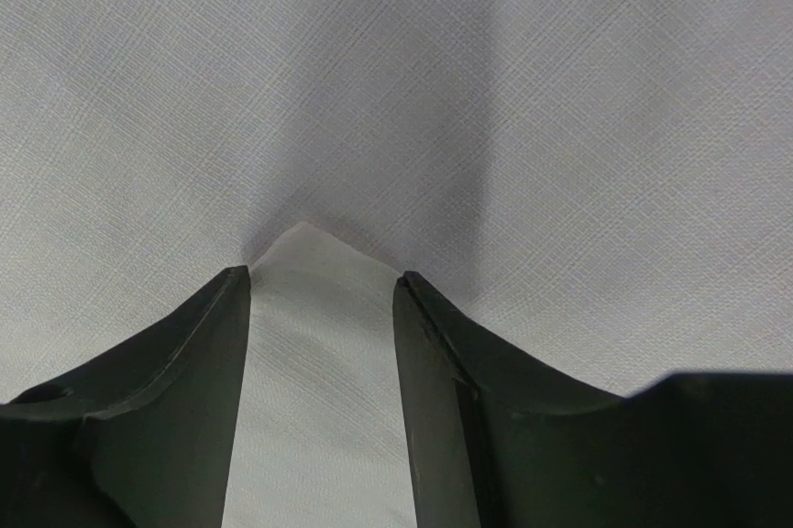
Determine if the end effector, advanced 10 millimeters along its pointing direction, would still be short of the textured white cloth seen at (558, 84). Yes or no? Yes
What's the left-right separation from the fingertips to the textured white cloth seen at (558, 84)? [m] Close to 0.053 meters right.
